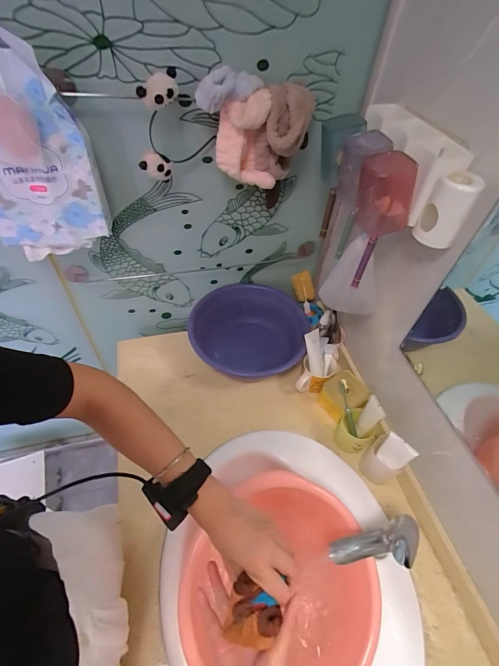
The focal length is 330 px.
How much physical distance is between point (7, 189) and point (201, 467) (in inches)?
23.20

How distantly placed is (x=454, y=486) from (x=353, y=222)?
52.8cm

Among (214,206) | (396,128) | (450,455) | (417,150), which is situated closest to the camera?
(417,150)

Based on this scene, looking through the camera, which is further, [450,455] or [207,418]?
[207,418]

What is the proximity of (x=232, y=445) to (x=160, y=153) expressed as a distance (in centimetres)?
63.3

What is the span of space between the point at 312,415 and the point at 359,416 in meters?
0.123

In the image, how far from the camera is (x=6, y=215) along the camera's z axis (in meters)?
0.624

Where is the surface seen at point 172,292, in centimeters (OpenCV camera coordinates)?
(-21.8, -11.4, 95.1)

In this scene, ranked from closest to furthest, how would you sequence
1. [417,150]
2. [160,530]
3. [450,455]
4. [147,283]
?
[417,150] < [450,455] < [160,530] < [147,283]

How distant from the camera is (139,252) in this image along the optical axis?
2.743 feet

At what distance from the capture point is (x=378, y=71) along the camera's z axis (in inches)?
24.80

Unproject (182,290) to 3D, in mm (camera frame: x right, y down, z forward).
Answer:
(-190, -121, 950)

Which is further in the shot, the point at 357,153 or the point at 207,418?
the point at 207,418

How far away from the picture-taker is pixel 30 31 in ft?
1.701

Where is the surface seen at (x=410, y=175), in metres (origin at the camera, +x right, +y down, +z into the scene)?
(0.236, -0.230, 0.490)

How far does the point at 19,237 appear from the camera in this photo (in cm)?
65.8

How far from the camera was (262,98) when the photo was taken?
575mm

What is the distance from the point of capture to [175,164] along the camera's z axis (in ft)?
2.191

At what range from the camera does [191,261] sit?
0.883 m

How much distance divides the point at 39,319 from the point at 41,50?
608mm

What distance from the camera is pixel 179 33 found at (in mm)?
555

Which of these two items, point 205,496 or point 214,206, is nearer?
point 205,496

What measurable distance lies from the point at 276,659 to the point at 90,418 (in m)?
0.338
